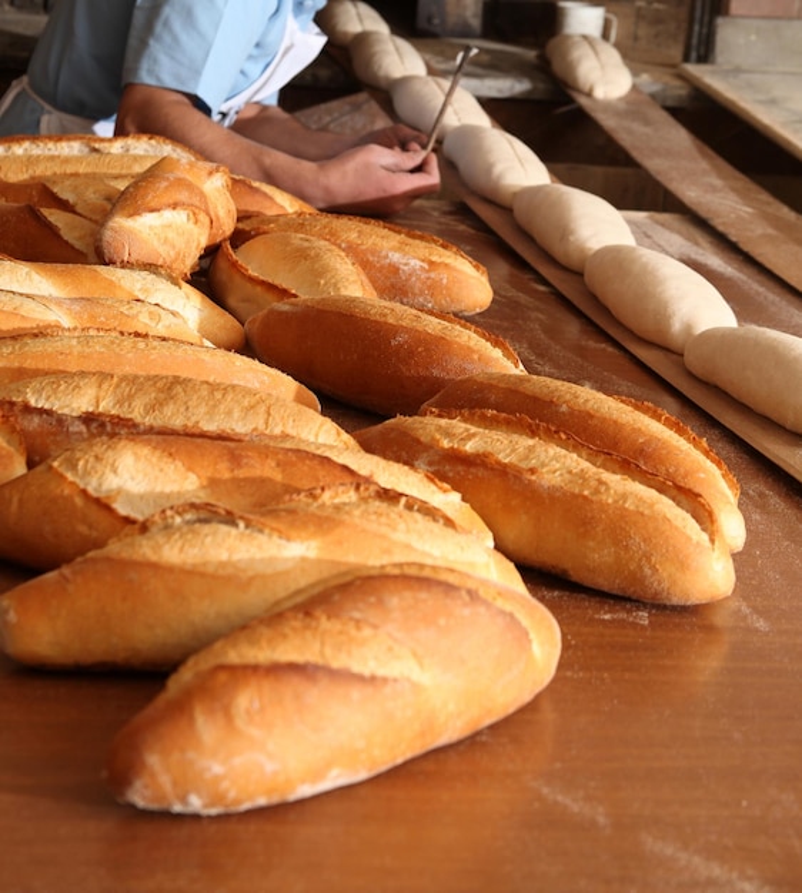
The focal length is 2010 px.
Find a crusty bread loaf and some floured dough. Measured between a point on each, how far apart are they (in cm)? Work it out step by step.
Crusty bread loaf: at (334, 689), depth ≈ 130.9 cm
Floured dough: at (655, 294), depth ≈ 209.0 cm
Offset in the image plane ≈ 44.1 cm
Depth offset = 209.0 - 130.9 = 78.1 cm
Total distance = √(offset in the image plane² + depth offset²) = √(44.1² + 78.1²) = 89.7 cm
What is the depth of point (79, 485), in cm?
147.0
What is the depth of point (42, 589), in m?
1.383
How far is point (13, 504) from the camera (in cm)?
148.0
